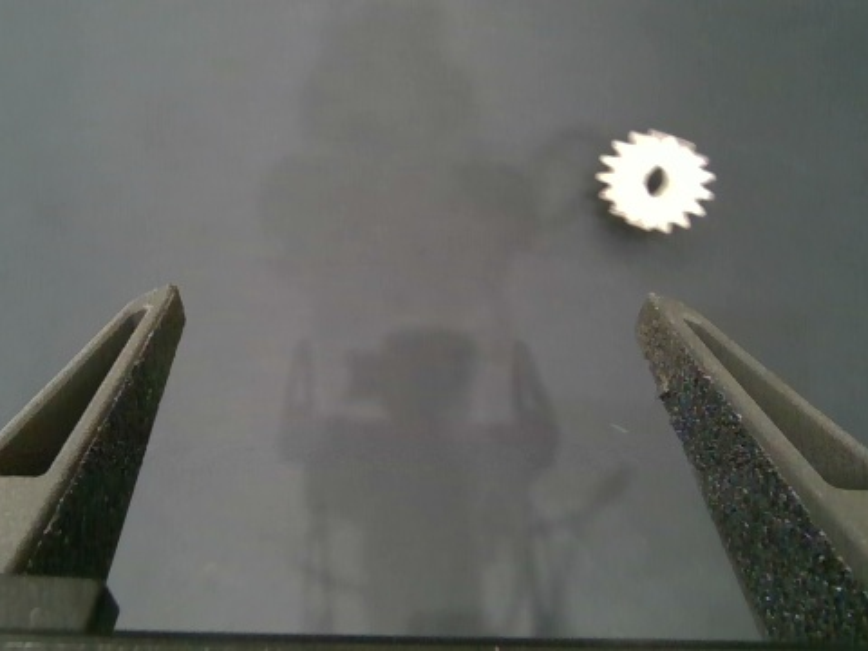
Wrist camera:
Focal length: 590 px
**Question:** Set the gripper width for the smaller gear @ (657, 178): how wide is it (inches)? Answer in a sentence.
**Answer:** The smaller gear @ (657, 178) is roughly 1.8 inches across.

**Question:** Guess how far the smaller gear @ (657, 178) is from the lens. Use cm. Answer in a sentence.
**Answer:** From the lens, the smaller gear @ (657, 178) is about 26.1 centimeters away.

